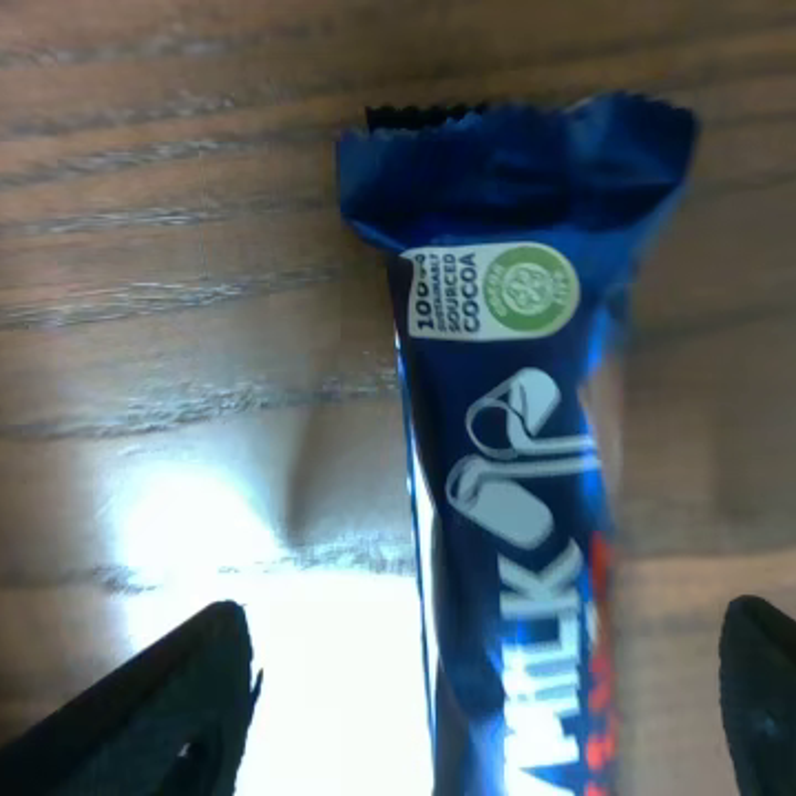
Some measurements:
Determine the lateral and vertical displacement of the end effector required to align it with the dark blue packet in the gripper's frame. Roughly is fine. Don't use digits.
right: four millimetres, then up: fifty-eight millimetres
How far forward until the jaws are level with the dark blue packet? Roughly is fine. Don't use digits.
seven millimetres
